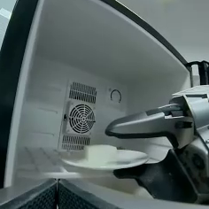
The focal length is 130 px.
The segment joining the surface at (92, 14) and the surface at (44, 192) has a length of 21.6 cm.
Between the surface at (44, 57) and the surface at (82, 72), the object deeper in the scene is the surface at (82, 72).
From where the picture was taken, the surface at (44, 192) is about 7.6 cm away.
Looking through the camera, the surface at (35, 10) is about 10.7 cm away.
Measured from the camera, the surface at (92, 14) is 17.5 cm away.
